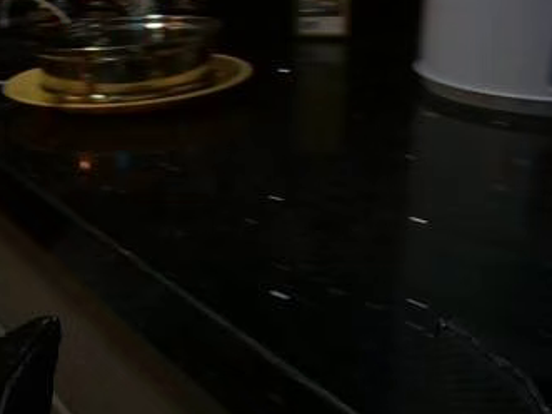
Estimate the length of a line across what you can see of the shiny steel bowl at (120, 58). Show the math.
Actual size ≈ 13.1 cm
Opposite edges: (40, 65), (210, 51)
Apparent size = √((210 - 40)² + (65 - 51)²) = 171 px
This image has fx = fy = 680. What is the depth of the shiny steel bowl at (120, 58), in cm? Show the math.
Depth = focal length · actual size / apparent size = 680 · 13.1 / 171 = 52.1 cm
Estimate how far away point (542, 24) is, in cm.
44.7
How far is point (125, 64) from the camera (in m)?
0.499
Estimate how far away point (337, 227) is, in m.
0.311
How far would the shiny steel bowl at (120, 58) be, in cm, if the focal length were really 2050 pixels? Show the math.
Depth = focal length · actual size / apparent size = 2050 · 13.1 / 171 = 157.0 cm
